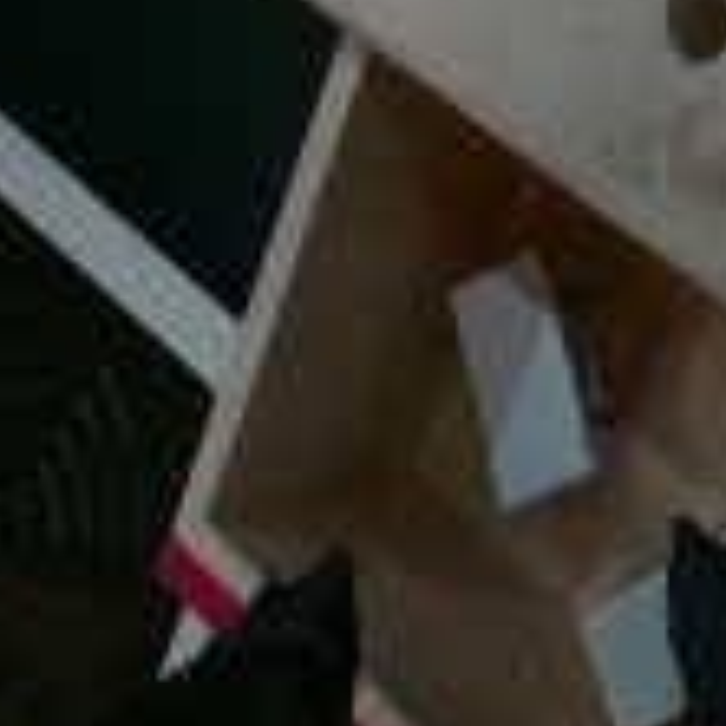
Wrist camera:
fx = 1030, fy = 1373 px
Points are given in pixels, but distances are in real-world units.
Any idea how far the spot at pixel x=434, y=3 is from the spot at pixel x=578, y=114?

2.7 cm

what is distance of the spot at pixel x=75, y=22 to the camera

30.7 cm

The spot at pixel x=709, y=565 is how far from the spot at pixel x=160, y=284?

18.7 cm

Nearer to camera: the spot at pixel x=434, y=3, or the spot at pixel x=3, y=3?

the spot at pixel x=434, y=3

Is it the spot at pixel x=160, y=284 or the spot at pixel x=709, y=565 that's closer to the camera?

the spot at pixel x=709, y=565

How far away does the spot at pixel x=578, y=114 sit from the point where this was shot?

14.8 cm

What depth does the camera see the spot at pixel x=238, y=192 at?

27.8 cm

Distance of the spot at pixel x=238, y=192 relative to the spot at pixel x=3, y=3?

9.6 cm

